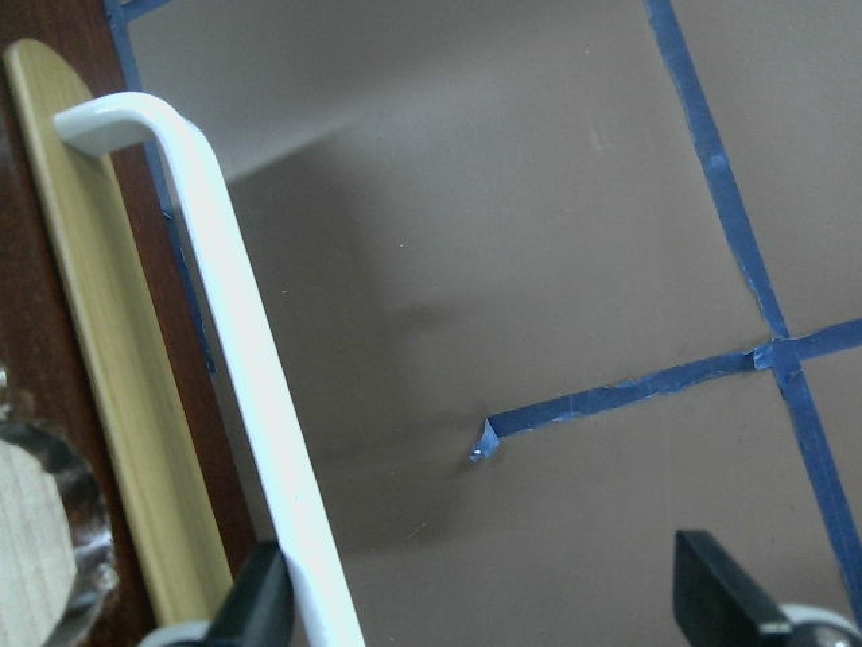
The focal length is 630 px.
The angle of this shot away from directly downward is 13°.
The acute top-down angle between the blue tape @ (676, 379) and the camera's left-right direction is 20°.
